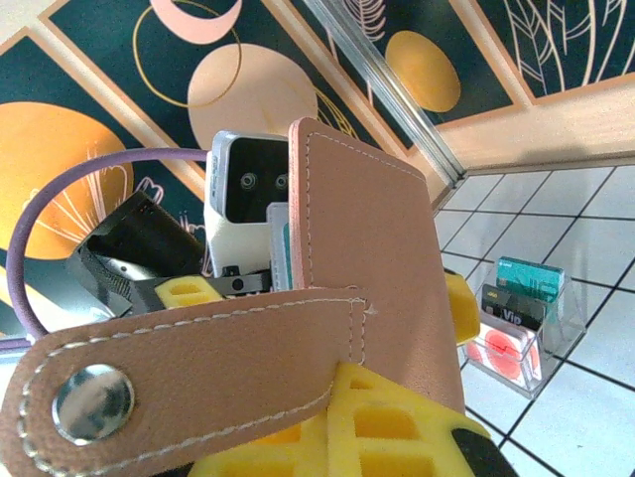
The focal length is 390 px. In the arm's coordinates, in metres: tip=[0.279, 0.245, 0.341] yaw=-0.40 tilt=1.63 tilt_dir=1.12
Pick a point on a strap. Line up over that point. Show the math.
Strap: pixel (198, 369)
Spot straight below the gripper: below the picture
Error right in the picture ~ 0.004 m
Error up in the picture ~ -0.029 m, ignoring height (the point only appears above the landing spot because of the viewpoint)
Picture right, in the arm's axes = (cos(yaw), sin(yaw)) = (cos(-0.40), sin(-0.40)) = (0.921, -0.389)
Picture up, in the arm's axes = (-sin(yaw), cos(yaw)) = (0.389, 0.921)
Move = error right * picture right + error up * picture up = 0.004 * (0.921, -0.389) + (-0.029) * (0.389, 0.921) = (-0.008, -0.028) m
New position = tip + move = (0.279, 0.245) + (-0.008, -0.028) = (0.271, 0.217) m
Distance to move = sqrt((-0.008)**2 + (-0.028)**2) = 0.029 m
Lined up already (within 0.02 m)? 0.029 >= 0.02, so no
